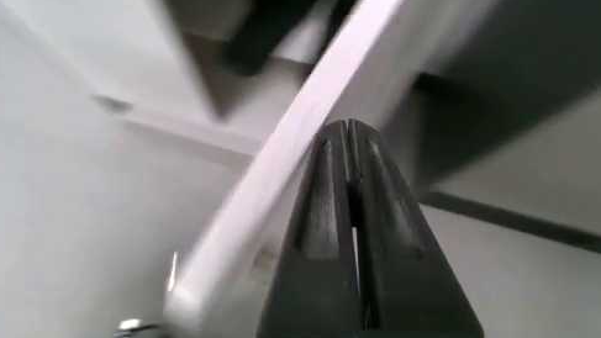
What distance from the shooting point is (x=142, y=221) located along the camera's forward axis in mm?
973

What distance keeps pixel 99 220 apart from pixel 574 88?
38.09 inches

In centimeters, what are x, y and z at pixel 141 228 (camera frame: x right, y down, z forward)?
(-37.2, 14.0, 97.0)

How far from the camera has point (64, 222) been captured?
97.2 cm

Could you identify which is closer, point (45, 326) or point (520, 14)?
point (520, 14)

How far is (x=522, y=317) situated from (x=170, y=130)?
961mm

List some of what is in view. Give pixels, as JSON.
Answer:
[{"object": "open door", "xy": [383, 22]}]

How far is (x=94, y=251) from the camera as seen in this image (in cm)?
96.4

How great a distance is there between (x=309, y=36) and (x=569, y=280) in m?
0.880

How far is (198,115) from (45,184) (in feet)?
1.490

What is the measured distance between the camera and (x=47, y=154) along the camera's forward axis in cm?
97.8

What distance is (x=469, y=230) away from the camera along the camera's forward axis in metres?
0.990

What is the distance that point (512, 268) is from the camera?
3.179 ft

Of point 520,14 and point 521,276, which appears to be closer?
point 520,14

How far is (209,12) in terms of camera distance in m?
0.653

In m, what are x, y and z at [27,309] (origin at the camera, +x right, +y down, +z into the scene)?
(-0.611, 0.314, 0.942)

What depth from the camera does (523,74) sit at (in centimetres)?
51.1
